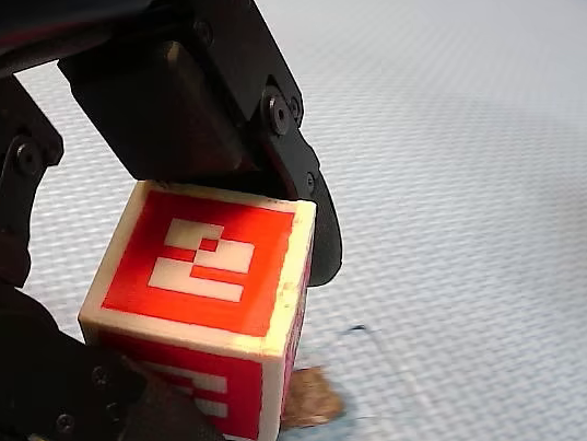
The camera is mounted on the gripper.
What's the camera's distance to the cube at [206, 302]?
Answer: 11.2 centimetres.
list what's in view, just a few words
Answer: black gripper, red and white cube, brown patch, pale blue textured surface
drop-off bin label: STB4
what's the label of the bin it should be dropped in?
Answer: it should go in the bin labelled STB4.
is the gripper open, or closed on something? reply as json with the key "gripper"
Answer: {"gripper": "closed"}
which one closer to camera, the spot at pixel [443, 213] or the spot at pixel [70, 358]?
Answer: The spot at pixel [70, 358].
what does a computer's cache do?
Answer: it keeps recently or often used data close by so it can be reached faster.
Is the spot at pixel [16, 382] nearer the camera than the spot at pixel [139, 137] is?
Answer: Yes.
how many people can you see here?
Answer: none at all
